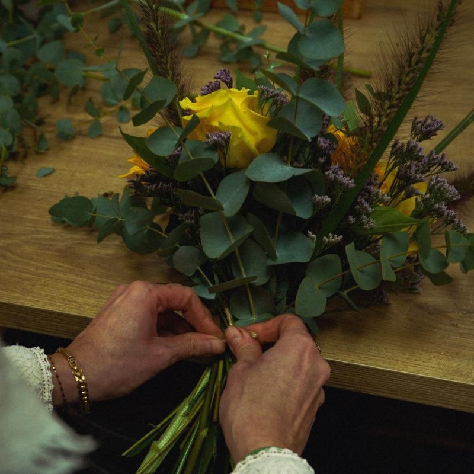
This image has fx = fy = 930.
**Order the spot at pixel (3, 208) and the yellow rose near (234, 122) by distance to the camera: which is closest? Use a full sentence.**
Of the spot at pixel (3, 208) and the yellow rose near (234, 122), the shallower in depth is the yellow rose near (234, 122).

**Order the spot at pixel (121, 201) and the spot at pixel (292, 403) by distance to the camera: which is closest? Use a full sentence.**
Of the spot at pixel (121, 201) and the spot at pixel (292, 403), the shallower in depth is the spot at pixel (292, 403).

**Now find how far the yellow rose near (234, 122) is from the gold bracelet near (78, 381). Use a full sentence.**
The direct distance between the gold bracelet near (78, 381) and the yellow rose near (234, 122) works out to 0.271m.

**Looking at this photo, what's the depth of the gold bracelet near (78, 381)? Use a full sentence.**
The gold bracelet near (78, 381) has a depth from the camera of 0.836m.

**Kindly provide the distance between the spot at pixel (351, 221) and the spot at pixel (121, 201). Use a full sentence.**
The distance separating the spot at pixel (351, 221) and the spot at pixel (121, 201) is roughly 0.245m.

